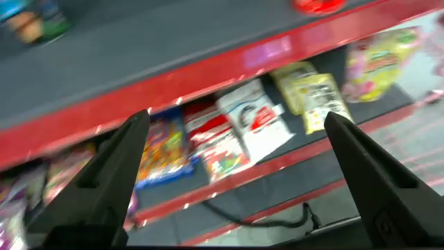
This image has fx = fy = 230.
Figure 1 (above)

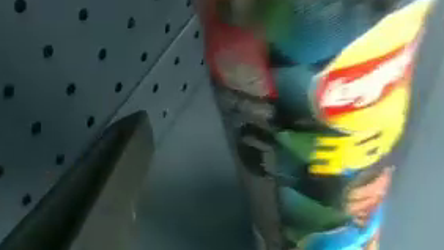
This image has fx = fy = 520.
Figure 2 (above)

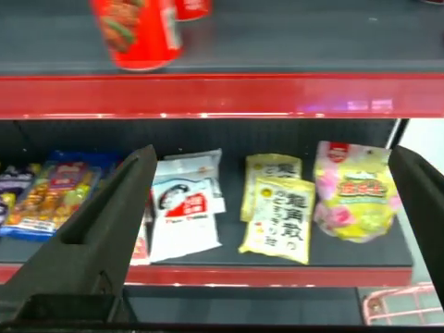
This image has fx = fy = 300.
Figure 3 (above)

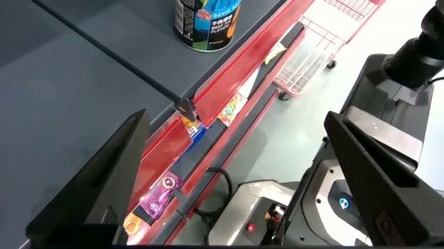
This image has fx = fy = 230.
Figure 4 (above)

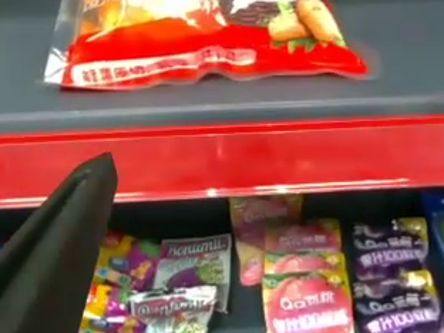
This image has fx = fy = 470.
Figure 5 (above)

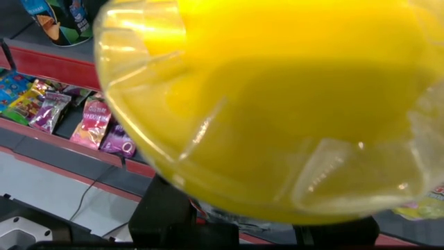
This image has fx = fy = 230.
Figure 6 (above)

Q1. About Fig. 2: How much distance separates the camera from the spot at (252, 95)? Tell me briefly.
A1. About 15.8 cm from the camera.

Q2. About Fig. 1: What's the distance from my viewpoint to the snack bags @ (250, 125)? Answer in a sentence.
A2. It's 65.0 cm away.

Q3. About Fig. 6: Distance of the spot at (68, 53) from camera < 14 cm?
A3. no

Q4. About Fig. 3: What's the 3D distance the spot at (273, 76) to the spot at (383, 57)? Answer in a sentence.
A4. That's roughly 10.7 cm.

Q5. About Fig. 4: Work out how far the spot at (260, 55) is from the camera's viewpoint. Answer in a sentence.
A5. It's about 30.0 cm away.

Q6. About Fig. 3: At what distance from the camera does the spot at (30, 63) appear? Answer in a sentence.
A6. The spot at (30, 63) sits about 31.3 cm away.

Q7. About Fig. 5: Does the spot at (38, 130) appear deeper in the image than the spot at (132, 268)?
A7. no

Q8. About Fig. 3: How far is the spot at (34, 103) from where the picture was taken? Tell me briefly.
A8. About 30.7 cm.

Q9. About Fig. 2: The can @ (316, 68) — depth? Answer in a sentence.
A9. That's 13.9 cm.

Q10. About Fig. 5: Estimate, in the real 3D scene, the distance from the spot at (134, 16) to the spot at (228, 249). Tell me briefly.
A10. ~45.6 cm

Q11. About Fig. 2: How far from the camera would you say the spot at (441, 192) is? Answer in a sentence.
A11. The spot at (441, 192) sits about 28.7 cm away.

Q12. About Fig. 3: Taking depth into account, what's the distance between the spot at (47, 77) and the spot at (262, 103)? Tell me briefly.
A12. Somewhere around 20.3 cm.

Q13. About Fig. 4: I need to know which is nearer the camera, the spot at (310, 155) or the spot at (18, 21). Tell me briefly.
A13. Should be the spot at (18, 21).

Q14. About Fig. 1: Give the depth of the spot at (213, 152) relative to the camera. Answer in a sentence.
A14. It's roughly 63.7 cm from the lens.

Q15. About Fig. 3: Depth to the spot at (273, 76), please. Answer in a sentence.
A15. I'd estimate 27.6 cm.

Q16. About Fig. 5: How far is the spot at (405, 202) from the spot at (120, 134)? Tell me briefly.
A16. Approximately 56.5 cm.

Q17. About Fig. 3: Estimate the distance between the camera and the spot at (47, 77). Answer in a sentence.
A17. It's 29.9 cm away.

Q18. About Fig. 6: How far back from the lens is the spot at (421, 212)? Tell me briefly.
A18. Roughly 54.4 cm.

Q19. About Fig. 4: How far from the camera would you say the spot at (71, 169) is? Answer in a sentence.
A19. That's 16.9 cm.

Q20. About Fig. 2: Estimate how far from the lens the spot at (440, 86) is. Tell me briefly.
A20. 33.9 cm or so.

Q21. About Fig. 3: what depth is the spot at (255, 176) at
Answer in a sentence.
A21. The spot at (255, 176) sits about 70.3 cm away.

